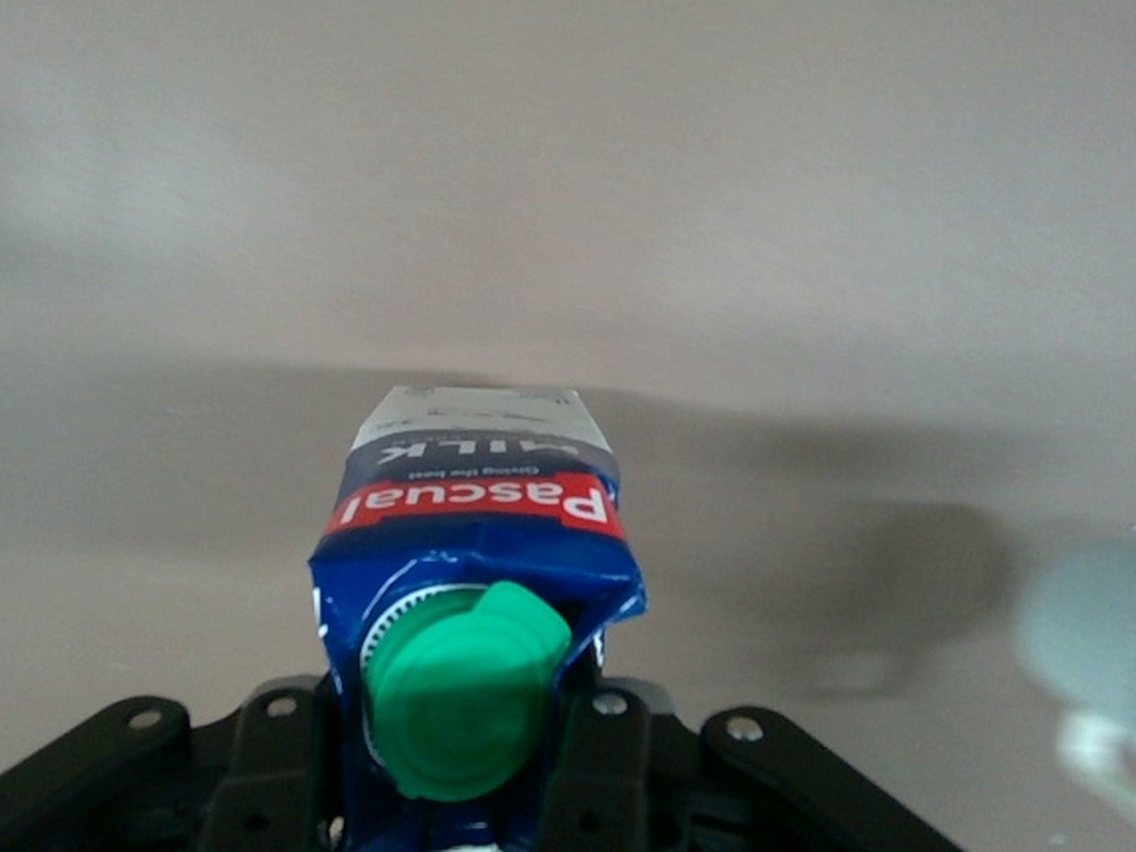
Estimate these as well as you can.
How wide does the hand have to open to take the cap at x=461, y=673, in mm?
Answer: In reality, the cap at x=461, y=673 is 27 mm wide.
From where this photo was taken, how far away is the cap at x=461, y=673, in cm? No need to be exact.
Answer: The estimated depth of the cap at x=461, y=673 from the camera is 12 cm.
